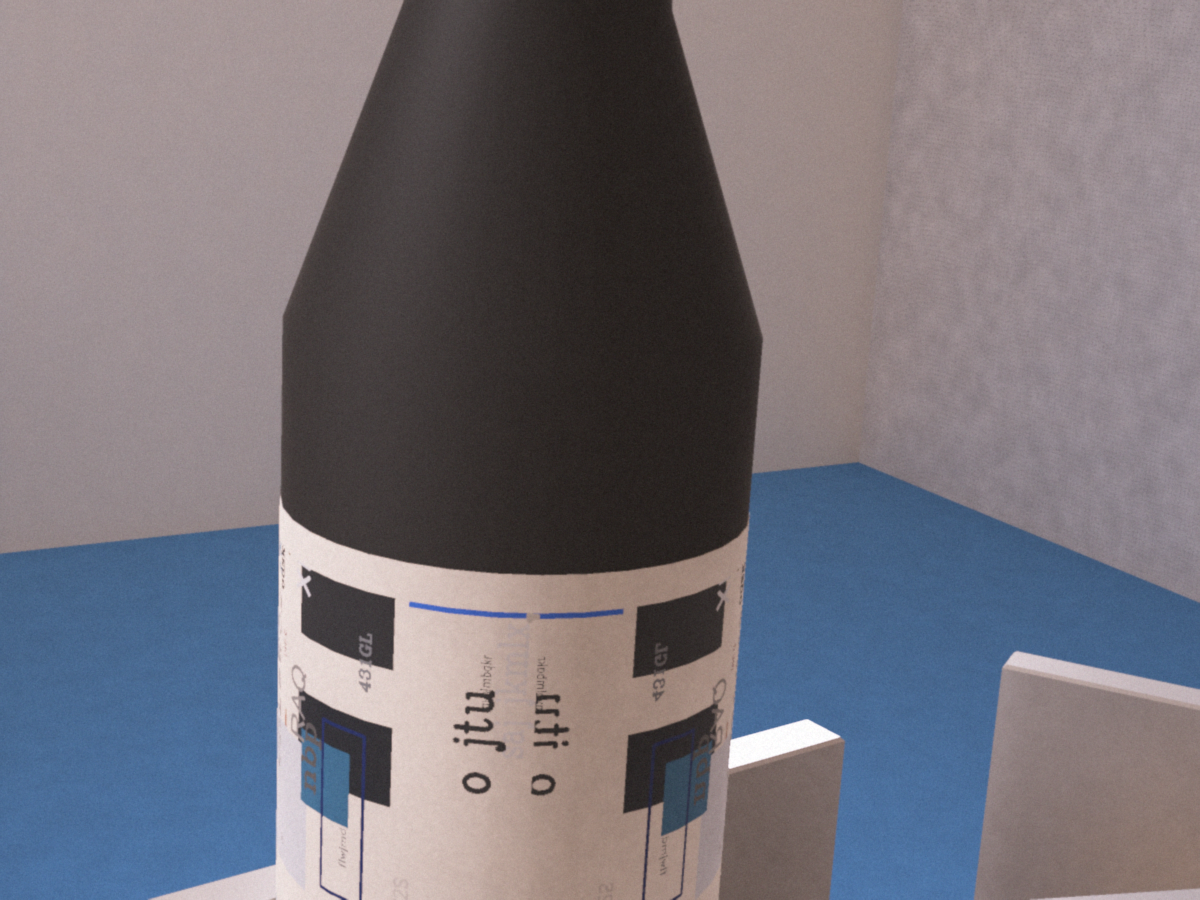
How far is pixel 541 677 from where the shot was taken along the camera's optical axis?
7.95 inches

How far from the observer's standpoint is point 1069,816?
499 mm

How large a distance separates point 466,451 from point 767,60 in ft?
13.73

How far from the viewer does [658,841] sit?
21.5cm

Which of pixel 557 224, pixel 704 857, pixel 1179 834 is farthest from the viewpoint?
pixel 1179 834

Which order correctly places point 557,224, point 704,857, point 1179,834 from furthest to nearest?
point 1179,834, point 704,857, point 557,224

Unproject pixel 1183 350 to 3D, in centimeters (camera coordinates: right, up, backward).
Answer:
(123.4, 21.0, -372.6)

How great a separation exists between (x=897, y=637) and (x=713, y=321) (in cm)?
330.3

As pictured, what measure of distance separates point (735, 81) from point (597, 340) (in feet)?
13.56

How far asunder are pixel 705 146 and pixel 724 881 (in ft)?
0.86

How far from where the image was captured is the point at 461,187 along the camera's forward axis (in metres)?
0.20

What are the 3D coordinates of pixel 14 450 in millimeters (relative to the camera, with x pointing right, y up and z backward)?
(-1189, -1, -3579)

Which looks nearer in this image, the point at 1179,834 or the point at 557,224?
the point at 557,224

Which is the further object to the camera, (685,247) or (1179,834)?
(1179,834)

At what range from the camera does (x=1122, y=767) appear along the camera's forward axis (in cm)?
48.9

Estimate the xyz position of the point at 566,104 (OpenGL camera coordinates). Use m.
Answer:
(-0.004, 0.038, -0.196)

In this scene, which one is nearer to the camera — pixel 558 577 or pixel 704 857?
pixel 558 577

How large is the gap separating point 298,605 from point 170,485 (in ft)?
12.00

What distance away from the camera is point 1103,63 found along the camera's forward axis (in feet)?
12.64

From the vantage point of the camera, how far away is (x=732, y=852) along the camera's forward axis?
42.8cm

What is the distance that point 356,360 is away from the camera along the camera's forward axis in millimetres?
198

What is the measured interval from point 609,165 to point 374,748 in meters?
0.07

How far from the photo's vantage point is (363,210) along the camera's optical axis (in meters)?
0.20
